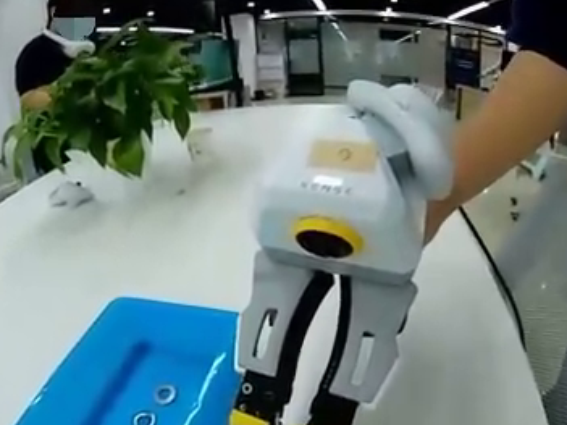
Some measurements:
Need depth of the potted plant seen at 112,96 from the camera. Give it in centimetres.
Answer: 46.3 cm
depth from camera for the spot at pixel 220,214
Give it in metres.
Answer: 0.530 m
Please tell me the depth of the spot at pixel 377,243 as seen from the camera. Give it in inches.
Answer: 5.1 in
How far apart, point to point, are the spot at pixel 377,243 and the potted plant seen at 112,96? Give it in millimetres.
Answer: 490 mm
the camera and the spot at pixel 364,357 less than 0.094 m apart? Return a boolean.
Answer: false
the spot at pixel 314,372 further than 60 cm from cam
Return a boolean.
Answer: false
